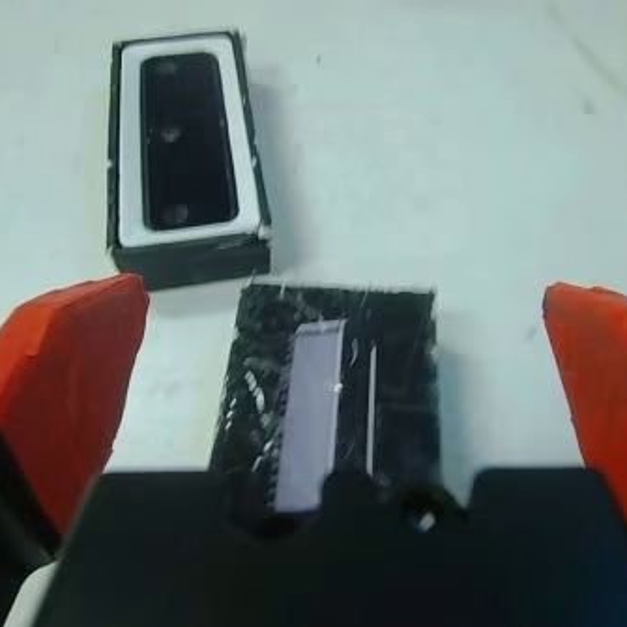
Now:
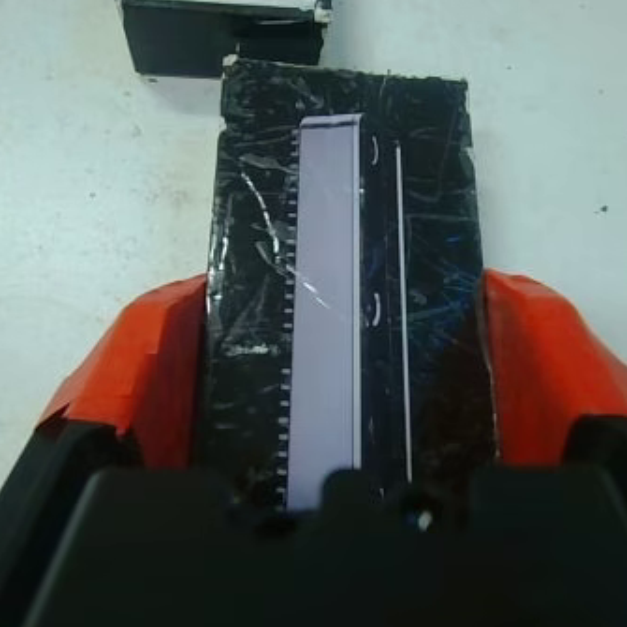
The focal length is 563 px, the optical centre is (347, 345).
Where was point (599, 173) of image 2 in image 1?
[524, 302]
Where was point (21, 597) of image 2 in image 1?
on the gripper
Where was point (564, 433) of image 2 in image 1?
on the gripper
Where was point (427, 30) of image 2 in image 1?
[362, 214]
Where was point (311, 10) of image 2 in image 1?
[255, 231]
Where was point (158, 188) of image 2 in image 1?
[154, 383]
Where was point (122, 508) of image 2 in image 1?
on the gripper
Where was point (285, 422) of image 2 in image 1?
hidden
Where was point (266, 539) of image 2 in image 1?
on the gripper
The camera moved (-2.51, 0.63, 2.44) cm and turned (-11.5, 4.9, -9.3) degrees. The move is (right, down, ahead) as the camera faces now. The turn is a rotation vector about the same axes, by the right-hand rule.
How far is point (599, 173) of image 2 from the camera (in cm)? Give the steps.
In image 1: (524, 302)
Lens distortion: small
Corrected for the turn = (524, 302) rotated by (11.5, -4.9, 9.3) degrees = (491, 214)
Shift in x = 491 - 599 = -108 px
Pixels from centre = 491 - 347 = 144 px
Depth = (focal length * move right - pixels from centre * move ahead) / shift = (563 * (-2.51) - 144 * 2.44) / (-108) = (-1413.13 - 351.36) / (-108) = -1764.49 / (-108) = 16.3 cm
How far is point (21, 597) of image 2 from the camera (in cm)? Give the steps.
In image 1: it moves with the camera, so can't triangulate
Depth ≈ 6.0 cm
